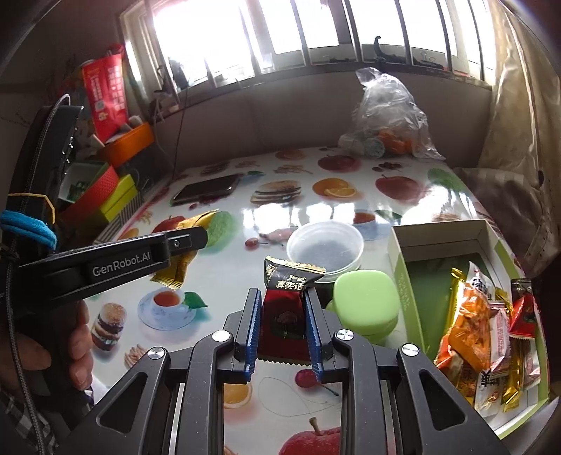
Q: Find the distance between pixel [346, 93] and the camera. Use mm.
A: 449 millimetres
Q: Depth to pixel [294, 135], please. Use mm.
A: 550 millimetres
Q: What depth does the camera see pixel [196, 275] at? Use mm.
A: 278 millimetres
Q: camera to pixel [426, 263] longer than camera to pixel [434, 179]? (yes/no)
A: no
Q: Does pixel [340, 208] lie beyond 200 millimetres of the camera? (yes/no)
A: yes
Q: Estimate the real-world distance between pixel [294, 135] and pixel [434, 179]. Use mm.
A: 381 millimetres
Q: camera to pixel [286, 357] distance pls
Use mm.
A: 100 millimetres
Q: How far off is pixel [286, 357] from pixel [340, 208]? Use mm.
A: 257 millimetres
